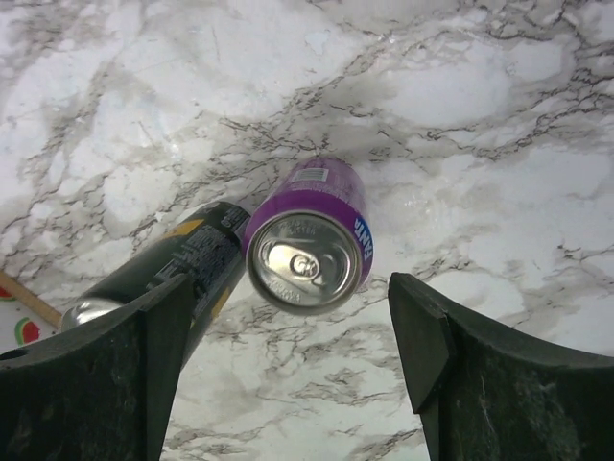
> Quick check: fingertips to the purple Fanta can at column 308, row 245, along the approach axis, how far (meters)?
About 0.024 m.
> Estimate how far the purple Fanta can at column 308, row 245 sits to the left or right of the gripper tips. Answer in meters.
0.007 m to the right.
